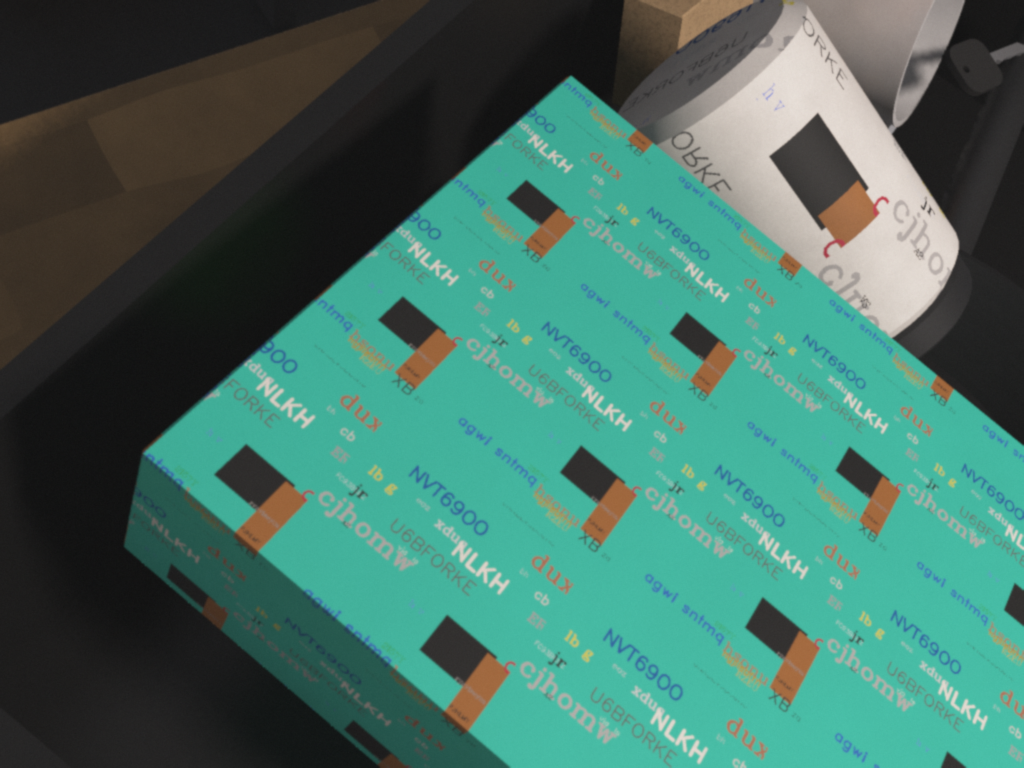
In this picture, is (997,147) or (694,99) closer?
(694,99)

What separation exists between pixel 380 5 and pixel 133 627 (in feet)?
1.168

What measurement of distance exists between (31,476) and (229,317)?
3.50 inches

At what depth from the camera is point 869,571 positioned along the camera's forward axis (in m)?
0.314

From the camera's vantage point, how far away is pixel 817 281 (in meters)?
0.362

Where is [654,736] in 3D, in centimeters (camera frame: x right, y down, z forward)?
(3.3, 8.2, 26.8)

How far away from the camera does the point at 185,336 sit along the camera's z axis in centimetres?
38.2

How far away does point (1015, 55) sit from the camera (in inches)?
22.57

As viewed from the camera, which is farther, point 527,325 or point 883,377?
point 883,377

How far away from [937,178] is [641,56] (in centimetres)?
21.4

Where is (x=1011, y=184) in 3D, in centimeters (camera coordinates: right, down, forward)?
(28.5, -11.4, 65.2)

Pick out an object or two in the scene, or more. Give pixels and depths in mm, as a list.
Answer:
- key (978,65): 556 mm

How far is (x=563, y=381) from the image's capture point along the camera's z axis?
30.8cm

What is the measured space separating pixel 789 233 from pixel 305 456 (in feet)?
0.720

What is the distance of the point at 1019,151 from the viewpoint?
26.17 inches

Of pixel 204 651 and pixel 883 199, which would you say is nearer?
pixel 883 199

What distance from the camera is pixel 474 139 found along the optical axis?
519 millimetres

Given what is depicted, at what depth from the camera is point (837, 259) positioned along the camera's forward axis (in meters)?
0.418
